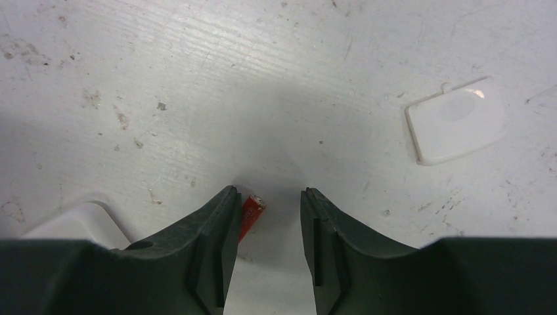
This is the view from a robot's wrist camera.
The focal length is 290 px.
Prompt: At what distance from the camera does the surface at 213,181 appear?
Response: 14.9 cm

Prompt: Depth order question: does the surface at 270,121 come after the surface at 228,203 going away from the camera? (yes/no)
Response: yes

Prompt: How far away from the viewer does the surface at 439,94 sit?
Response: 14.7 cm

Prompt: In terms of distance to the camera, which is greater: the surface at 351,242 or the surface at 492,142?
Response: the surface at 492,142

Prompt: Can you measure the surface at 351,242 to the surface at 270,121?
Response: 8.3 cm

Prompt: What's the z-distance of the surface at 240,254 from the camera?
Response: 15.9 cm

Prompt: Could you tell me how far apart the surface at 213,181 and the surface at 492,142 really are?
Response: 14.9 cm

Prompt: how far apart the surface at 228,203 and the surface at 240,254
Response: 5.5 cm

